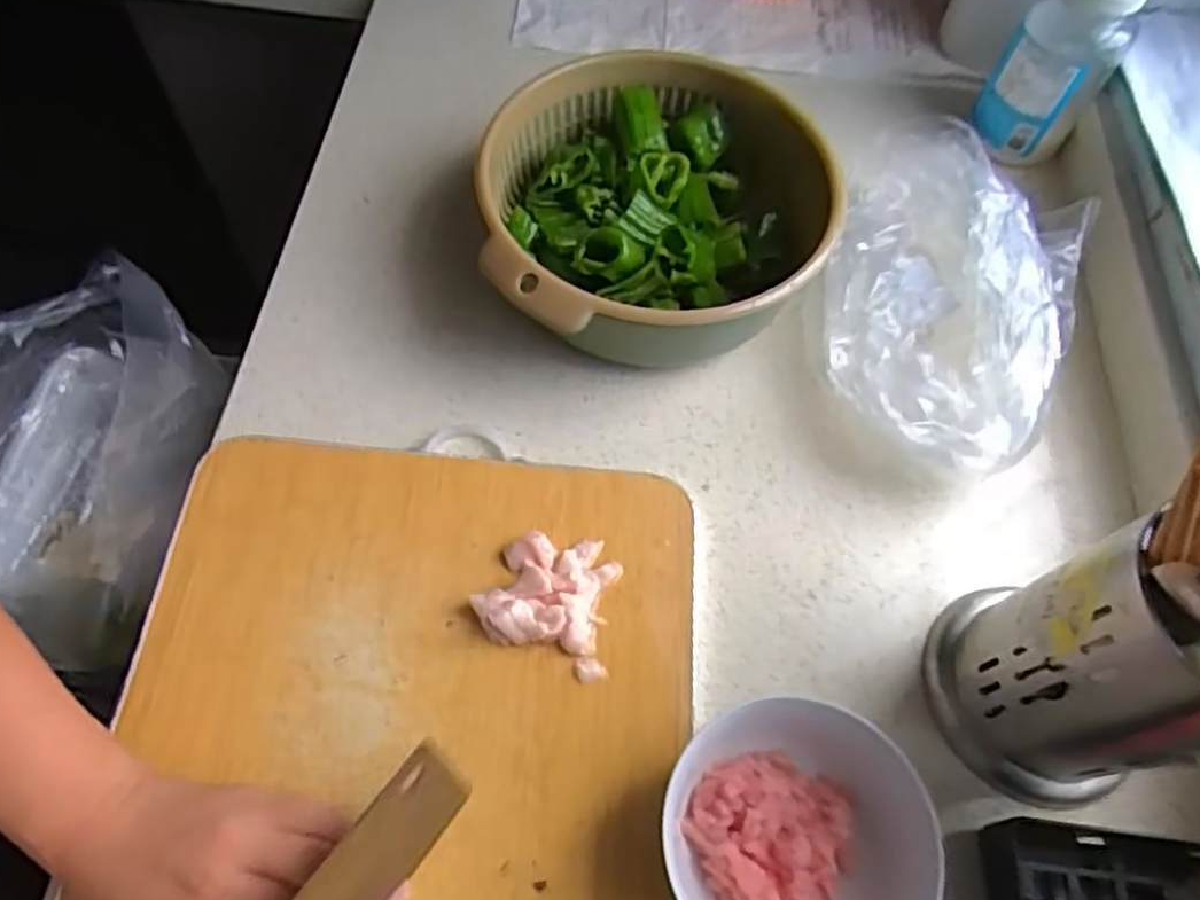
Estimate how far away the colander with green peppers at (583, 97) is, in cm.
55.2
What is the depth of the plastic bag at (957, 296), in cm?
53.7
